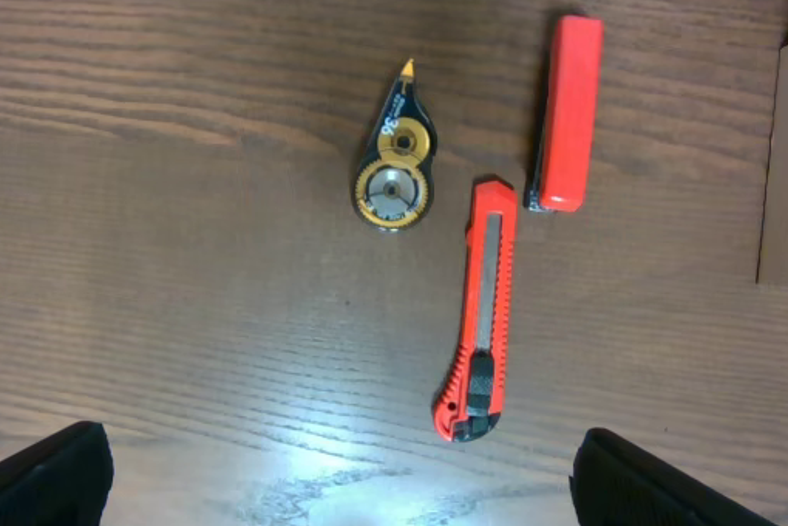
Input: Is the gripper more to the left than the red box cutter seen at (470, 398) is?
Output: yes
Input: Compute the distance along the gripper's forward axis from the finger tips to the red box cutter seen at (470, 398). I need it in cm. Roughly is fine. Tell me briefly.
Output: Approx. 15 cm.
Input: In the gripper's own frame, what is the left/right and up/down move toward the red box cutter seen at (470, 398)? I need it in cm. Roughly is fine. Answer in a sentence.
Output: You'd move 7 cm right and 11 cm down.
